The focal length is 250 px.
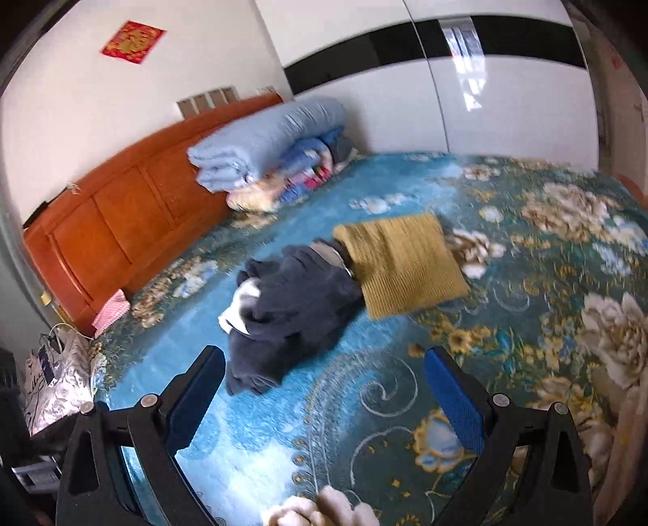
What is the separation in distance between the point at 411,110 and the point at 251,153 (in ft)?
3.454

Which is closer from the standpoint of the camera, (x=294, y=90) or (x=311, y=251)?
(x=311, y=251)

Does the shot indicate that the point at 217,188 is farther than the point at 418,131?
No

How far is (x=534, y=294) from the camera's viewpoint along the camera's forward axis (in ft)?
1.042

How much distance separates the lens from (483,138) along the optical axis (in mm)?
1038

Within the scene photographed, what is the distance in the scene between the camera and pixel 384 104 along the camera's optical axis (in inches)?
49.29

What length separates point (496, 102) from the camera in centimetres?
84.1

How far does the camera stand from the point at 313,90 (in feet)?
4.665

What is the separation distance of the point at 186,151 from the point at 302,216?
0.726m

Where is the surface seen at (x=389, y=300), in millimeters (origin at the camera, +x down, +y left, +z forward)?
(36, -111, 409)

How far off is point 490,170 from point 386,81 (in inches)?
36.07

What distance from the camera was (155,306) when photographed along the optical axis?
2.456ft

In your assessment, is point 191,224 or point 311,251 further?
point 191,224

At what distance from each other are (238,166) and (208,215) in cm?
39.2

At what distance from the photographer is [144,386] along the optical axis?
17.56 inches

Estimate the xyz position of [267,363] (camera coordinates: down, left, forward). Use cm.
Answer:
(12.1, 8.1, 33.6)

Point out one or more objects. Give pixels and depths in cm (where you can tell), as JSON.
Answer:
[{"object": "silvery bag", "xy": [56, 380]}, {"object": "crumpled dark grey garment", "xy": [295, 303], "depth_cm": 37.3}, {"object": "blue floral spread", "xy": [527, 323], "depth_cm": 28.9}, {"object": "orange headboard", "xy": [134, 213], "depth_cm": 84.3}]

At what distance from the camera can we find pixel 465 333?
33.0 centimetres
